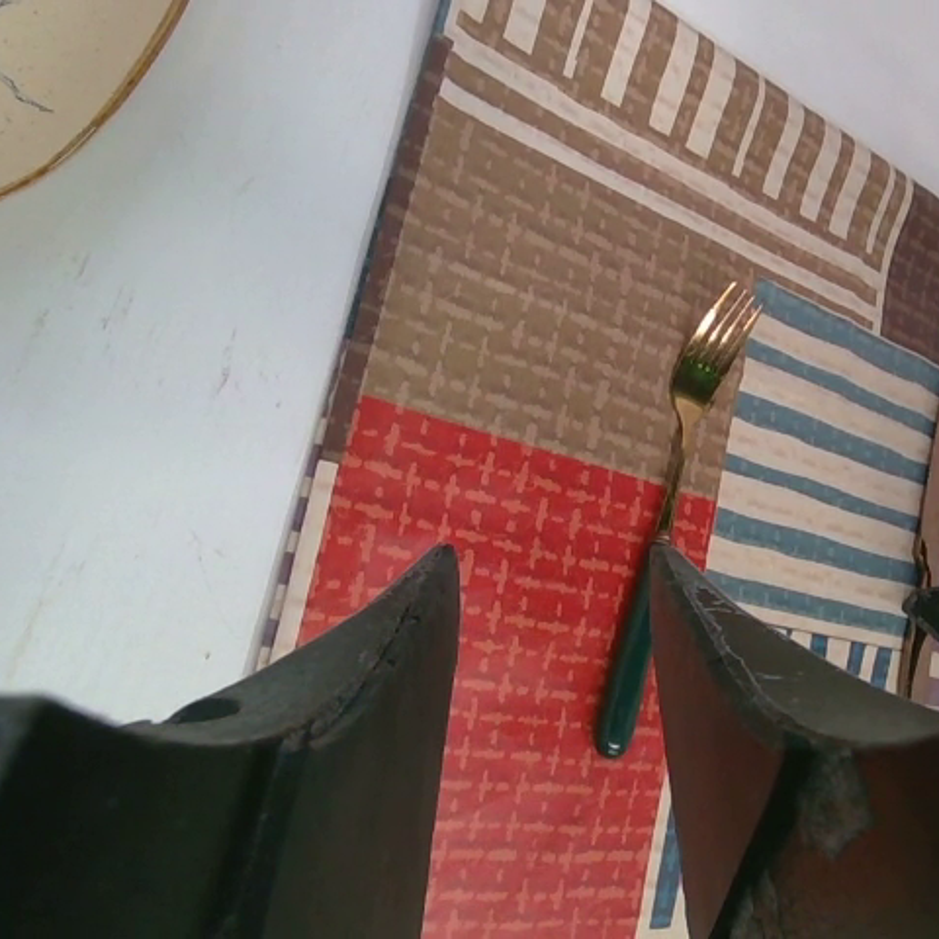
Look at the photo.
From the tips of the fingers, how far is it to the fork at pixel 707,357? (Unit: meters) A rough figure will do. About 0.19 m.
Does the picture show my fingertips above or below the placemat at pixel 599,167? Below.
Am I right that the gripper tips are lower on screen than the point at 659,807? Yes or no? No.
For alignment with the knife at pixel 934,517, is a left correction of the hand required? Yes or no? No.
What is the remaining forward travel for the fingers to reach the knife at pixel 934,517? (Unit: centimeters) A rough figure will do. About 15 cm.
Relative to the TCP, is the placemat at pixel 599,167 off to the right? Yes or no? Yes.
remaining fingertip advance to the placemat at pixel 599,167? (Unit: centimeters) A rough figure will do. About 20 cm.
